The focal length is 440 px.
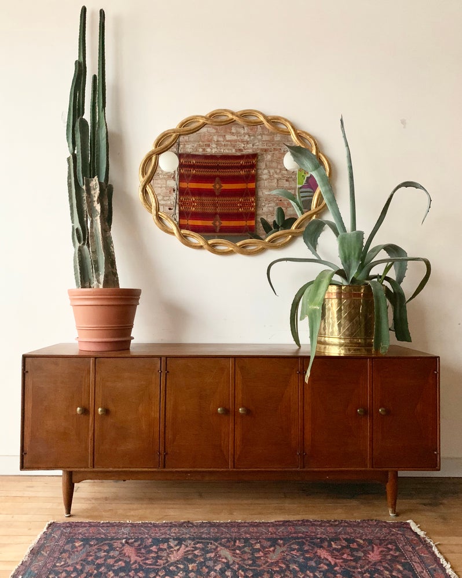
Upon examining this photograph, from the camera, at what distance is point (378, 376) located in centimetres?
176

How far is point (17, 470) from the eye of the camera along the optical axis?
2.21 m

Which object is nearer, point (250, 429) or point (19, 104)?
point (250, 429)

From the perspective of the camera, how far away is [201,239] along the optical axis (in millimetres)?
2223

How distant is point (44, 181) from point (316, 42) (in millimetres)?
1592

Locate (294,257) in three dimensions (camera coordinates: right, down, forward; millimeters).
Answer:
(331, -165, 2279)

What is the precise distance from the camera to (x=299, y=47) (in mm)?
2289

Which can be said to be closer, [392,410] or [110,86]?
[392,410]

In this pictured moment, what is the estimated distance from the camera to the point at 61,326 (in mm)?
2236

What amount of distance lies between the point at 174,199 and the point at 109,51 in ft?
2.80

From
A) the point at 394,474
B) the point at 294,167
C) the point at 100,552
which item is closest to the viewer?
the point at 100,552

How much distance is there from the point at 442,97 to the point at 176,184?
1472 mm

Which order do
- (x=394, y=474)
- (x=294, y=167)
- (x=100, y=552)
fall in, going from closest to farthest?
(x=100, y=552), (x=394, y=474), (x=294, y=167)

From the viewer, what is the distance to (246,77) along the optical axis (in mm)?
2283

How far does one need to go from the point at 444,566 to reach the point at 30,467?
1.55 meters

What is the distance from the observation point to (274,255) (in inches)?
89.1

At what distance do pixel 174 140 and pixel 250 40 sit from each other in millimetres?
667

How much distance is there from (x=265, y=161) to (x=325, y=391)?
119 cm

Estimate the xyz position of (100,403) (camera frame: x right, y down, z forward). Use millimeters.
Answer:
(-522, 458, 1749)

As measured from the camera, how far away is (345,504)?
1906mm

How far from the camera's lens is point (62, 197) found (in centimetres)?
225

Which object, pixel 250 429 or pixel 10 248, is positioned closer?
pixel 250 429

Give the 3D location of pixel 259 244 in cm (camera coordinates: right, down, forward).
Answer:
(14, -23, 223)
